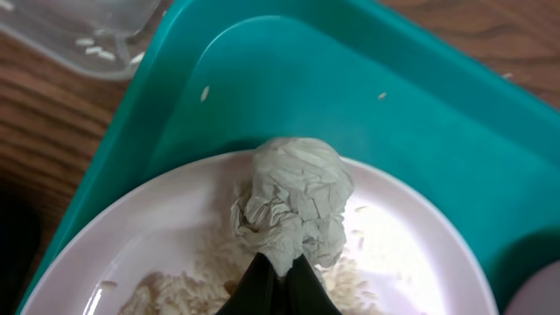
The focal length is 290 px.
1. Which way, and how far, should the hand shift sideways to be centered on the plate @ (138,241)?
Options: 2 inches to the left | 2 inches to the right
2 inches to the left
2. Tell me the up/down offset of the teal tray @ (296,60) relative to the end effector's line of sight in the wrist image.
Options: 2 inches up | 2 inches down
2 inches up
3. How far forward until the jaws are level with the teal tray @ (296,60)?
Options: 4 inches | 6 inches | 9 inches | 2 inches
2 inches
